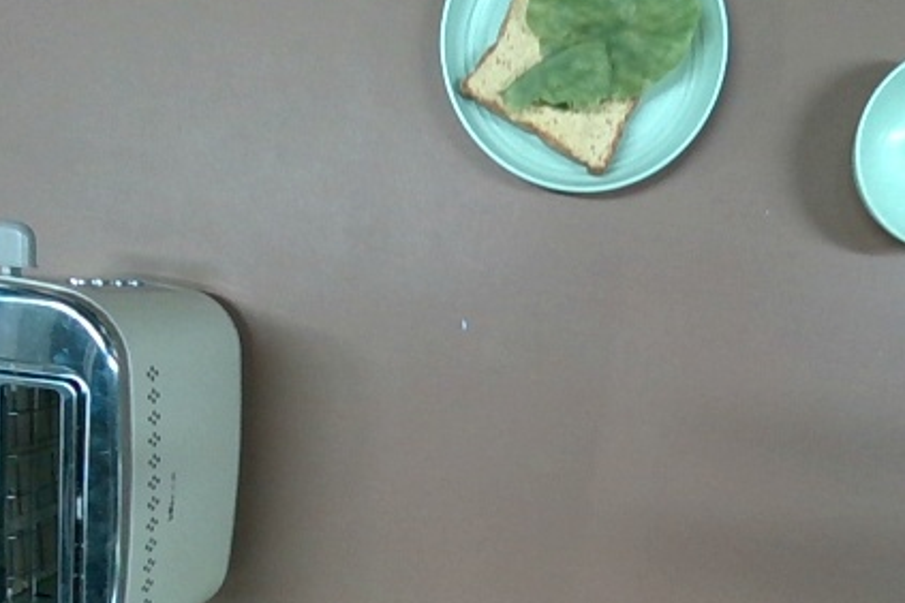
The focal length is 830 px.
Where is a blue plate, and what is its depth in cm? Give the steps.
Location: (666, 122)
Opposite edges: (441, 45), (728, 45)
Span in pixels = 728 - 441 = 287 px
Actual span ~ 20.1 cm
Depth = focal length * actual span / span in pixels = 830 * 20.1 / 287 = 58.1 cm
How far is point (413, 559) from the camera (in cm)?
65.0
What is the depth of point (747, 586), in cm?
64.8
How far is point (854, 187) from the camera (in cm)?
60.2
